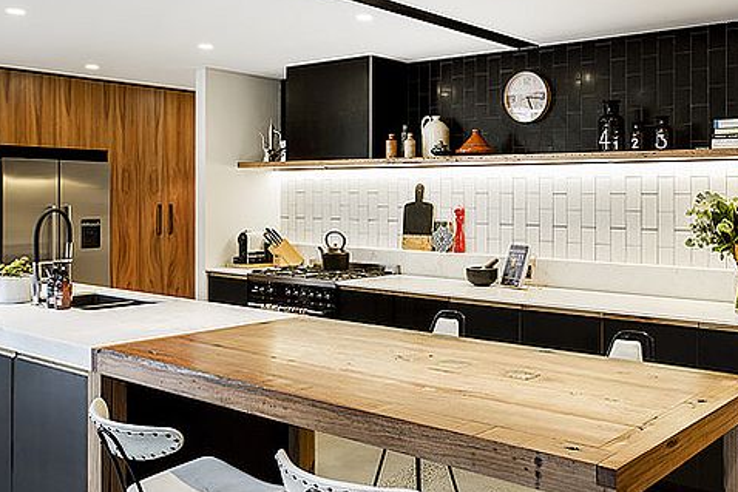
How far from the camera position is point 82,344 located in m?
3.00

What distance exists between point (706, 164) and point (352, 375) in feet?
9.96

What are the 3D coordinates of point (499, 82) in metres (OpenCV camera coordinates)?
(0.87, -1.09, 5.57)

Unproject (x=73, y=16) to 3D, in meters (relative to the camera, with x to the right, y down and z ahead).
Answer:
(-1.58, -1.23, 4.62)

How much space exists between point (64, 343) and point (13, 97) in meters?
4.22

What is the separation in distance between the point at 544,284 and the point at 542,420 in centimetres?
340

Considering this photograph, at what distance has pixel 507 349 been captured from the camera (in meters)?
2.90

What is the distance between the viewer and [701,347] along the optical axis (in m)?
3.89

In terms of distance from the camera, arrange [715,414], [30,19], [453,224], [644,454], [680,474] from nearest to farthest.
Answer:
1. [644,454]
2. [715,414]
3. [680,474]
4. [30,19]
5. [453,224]

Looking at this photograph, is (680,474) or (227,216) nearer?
(680,474)

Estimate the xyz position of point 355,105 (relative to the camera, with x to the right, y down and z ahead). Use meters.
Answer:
(-0.09, -0.99, 5.96)

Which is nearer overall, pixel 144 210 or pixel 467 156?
pixel 467 156

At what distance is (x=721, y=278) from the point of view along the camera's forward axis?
4.61 meters

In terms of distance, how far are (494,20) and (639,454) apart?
10.6 feet

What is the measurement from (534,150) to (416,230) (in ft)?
3.65

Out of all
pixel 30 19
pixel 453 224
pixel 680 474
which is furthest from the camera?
pixel 453 224

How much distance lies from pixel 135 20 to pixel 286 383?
3.04 meters

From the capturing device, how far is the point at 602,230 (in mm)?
5134

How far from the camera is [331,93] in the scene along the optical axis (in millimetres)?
6115

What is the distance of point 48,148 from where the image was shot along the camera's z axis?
271 inches

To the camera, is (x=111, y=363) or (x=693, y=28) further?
(x=693, y=28)

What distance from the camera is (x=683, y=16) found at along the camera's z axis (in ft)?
14.2

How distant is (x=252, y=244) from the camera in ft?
22.5
